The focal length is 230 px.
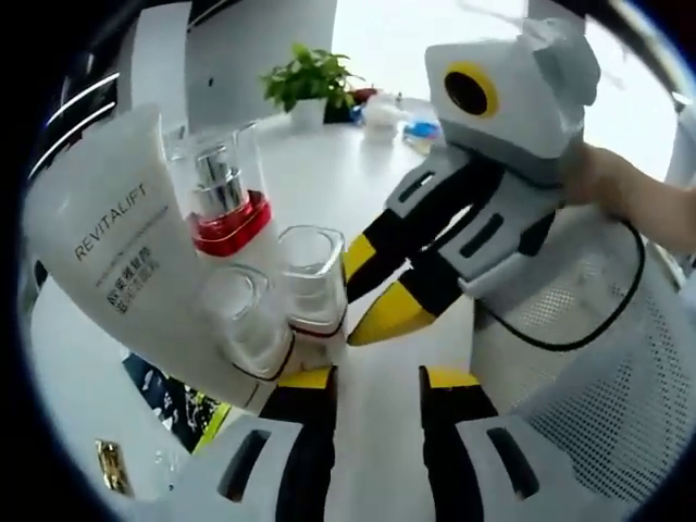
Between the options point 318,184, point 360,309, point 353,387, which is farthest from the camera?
point 318,184

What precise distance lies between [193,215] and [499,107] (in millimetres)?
128

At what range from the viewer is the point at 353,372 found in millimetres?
167

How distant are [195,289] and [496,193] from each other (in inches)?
5.40

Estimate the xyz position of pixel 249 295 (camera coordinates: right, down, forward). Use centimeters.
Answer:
(-4.5, 1.0, 7.8)

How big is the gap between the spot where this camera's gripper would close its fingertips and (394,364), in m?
0.062

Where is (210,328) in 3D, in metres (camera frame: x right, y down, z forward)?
(-0.066, 0.025, 0.076)

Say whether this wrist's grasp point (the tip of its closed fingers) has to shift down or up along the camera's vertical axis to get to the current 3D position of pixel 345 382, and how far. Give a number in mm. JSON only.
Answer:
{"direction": "down", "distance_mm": 37}

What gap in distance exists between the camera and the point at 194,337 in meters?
0.069

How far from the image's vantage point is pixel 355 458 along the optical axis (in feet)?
0.390

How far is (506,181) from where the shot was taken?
0.092 metres

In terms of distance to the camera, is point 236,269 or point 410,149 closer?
point 236,269

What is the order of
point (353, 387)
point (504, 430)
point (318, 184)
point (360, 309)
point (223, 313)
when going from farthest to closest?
point (318, 184), point (360, 309), point (353, 387), point (223, 313), point (504, 430)

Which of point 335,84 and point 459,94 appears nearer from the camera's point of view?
point 459,94

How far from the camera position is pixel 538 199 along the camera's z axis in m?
0.081

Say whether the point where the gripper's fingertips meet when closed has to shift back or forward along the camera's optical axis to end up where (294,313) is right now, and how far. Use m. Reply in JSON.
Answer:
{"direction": "back", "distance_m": 0.029}

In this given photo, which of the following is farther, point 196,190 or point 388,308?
point 388,308

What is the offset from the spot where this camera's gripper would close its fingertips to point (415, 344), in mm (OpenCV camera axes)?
(42, 15, 64)

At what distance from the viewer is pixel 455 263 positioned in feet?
0.317

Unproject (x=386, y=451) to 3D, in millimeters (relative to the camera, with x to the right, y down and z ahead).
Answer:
(12, 129, 124)

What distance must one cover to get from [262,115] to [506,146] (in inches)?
108.62

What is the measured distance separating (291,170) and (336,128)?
18.42 inches

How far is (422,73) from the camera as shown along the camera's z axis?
4.697 feet

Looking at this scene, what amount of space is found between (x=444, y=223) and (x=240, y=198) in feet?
0.373

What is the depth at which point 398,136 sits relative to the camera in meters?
0.712

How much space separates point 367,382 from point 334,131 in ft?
2.743

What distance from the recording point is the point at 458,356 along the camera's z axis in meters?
0.181
